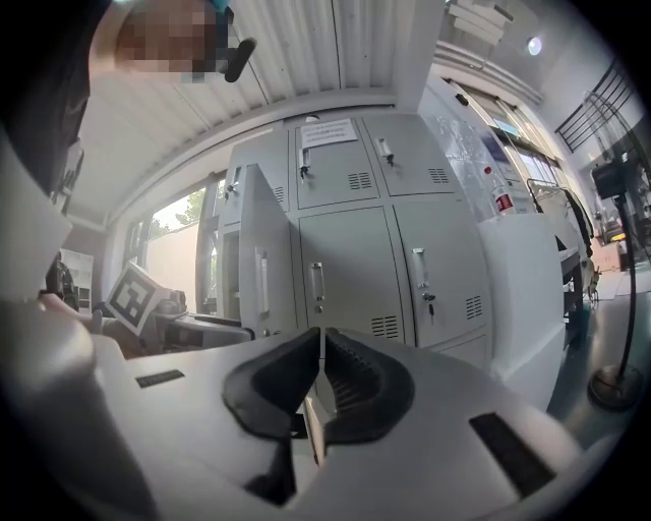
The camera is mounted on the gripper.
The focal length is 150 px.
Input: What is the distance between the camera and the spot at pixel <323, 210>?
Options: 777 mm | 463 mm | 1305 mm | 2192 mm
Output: 463 mm
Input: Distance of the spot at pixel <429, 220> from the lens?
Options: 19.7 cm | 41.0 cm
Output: 41.0 cm
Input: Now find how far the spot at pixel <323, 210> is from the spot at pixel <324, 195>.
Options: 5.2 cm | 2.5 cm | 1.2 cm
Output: 5.2 cm
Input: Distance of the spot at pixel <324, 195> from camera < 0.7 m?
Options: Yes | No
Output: Yes
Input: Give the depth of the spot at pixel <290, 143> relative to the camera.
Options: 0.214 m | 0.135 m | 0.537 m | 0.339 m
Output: 0.537 m
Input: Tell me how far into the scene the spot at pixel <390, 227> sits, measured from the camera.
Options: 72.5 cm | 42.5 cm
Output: 42.5 cm
